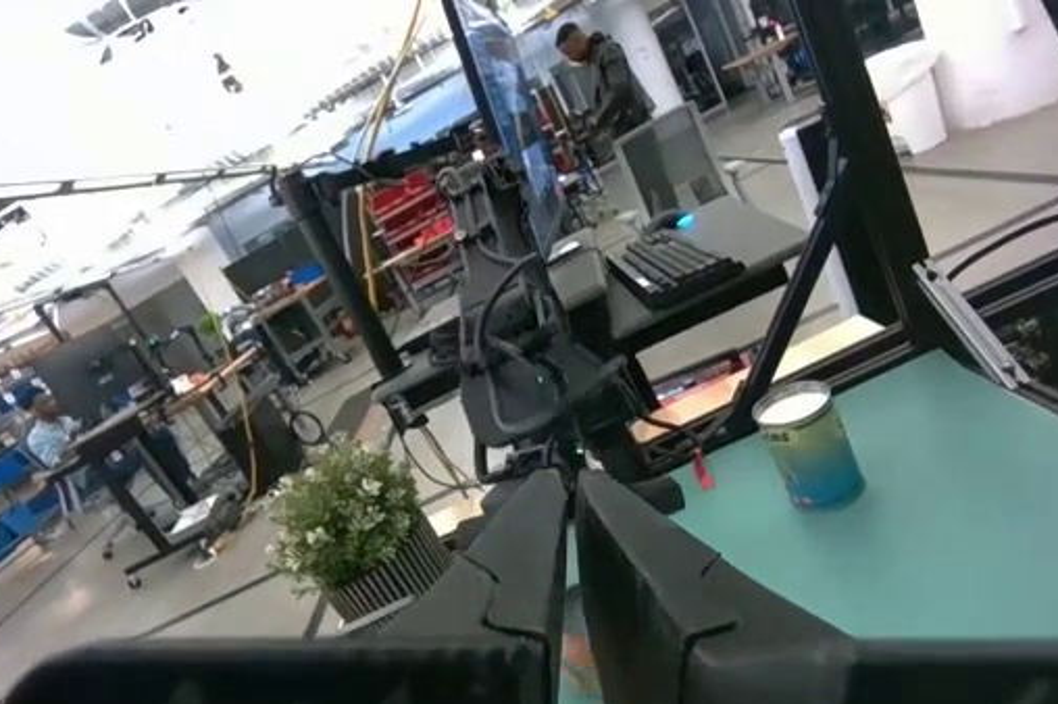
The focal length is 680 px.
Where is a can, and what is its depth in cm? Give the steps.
Position in the image: (796, 415)
Edge pixels: (785, 386), (833, 506)
Span in pixels = √((833 - 785)² + (506 - 386)²) = 129 px
Physical span ≈ 11.3 cm
Depth = focal length × physical span / span in pixels = 680 × 11.3 / 129 = 59.6 cm
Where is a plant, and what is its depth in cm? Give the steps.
Position in the image: (342, 511)
Edge pixels: (284, 571), (394, 461)
Span in pixels = √((394 - 284)² + (571 - 461)²) = 156 px
Physical span ≈ 15.0 cm
Depth = focal length × physical span / span in pixels = 680 × 15.0 / 156 = 65.4 cm
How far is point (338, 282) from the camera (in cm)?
121.4
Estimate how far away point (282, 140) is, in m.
4.84
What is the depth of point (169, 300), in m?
5.14
